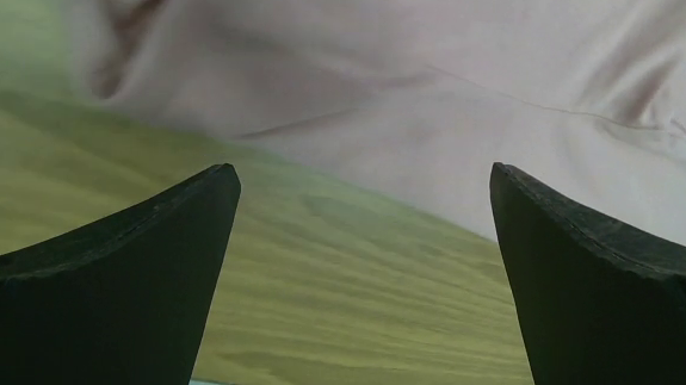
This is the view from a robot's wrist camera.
how far till the fingertips are even with the cloth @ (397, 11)
[1] 3 in
[2] 5 in
[3] 2 in
[4] 1 in
1
Tell me which way, left or right, the TCP should go for the cloth.
[1] right
[2] left
1
